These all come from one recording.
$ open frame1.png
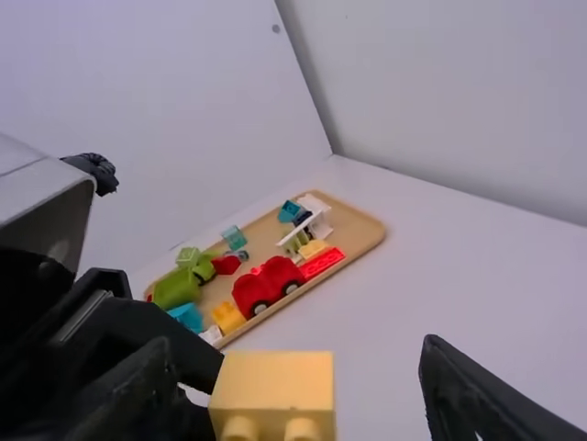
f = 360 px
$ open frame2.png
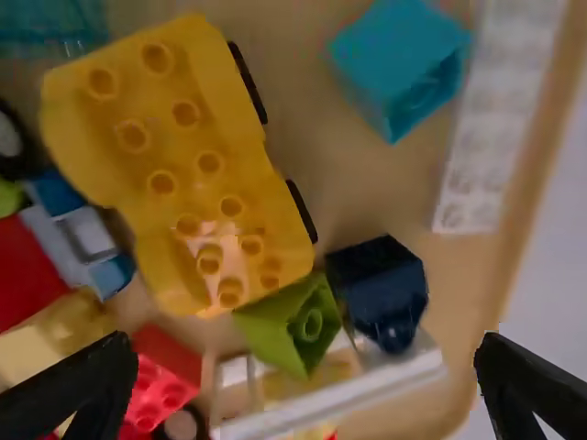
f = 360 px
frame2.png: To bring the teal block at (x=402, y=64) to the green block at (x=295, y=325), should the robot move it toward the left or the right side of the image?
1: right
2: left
2
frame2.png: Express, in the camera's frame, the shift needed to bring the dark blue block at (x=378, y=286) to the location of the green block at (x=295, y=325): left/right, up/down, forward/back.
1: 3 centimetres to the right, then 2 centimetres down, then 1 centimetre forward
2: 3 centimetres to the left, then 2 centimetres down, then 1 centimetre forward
2
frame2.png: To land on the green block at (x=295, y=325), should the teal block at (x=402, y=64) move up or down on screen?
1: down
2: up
1
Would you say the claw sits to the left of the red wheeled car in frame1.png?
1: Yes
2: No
2
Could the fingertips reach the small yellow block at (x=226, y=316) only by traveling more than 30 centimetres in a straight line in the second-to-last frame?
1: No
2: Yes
2
